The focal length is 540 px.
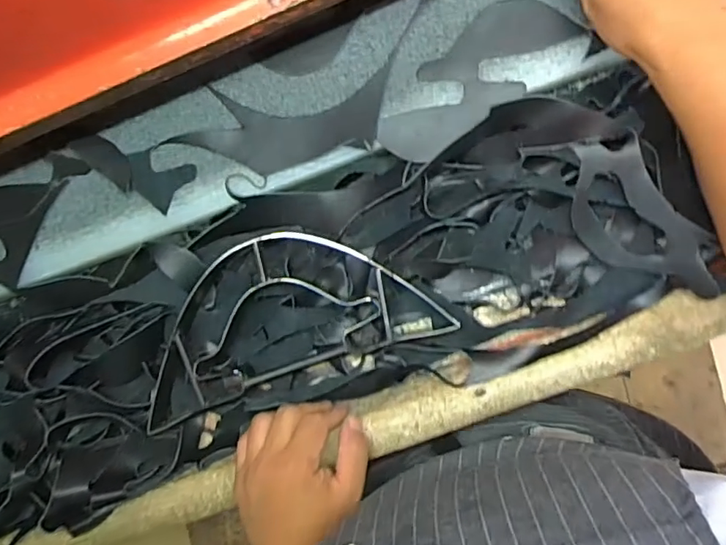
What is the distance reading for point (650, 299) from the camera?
40.5 centimetres

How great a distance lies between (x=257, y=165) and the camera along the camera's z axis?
44.6 centimetres

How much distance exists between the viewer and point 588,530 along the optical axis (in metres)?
0.239

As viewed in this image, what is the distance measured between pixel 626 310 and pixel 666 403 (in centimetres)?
103.2

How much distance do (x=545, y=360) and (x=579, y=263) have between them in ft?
0.265

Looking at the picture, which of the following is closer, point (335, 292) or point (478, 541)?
point (478, 541)

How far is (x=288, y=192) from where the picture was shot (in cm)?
45.5

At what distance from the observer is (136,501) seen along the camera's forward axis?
45.2 centimetres

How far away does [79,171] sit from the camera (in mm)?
461

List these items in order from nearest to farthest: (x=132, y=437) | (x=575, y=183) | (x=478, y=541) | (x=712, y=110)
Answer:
(x=478, y=541) → (x=712, y=110) → (x=575, y=183) → (x=132, y=437)

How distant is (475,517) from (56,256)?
1.293 ft

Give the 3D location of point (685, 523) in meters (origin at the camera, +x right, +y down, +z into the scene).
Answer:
(0.133, 0.103, 0.230)

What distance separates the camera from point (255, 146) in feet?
1.468

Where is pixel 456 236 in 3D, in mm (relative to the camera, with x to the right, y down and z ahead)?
(77, -31, 445)

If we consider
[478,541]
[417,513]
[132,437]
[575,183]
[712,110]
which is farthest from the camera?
[132,437]

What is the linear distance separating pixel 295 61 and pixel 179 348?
0.841 feet

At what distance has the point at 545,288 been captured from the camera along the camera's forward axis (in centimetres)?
43.3

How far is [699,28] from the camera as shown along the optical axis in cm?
32.4

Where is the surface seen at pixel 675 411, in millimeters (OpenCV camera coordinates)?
(722, 317, 1264)

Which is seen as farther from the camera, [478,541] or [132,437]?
[132,437]

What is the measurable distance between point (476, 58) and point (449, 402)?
27.4cm

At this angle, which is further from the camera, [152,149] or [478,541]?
[152,149]

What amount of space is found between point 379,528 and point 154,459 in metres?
0.260
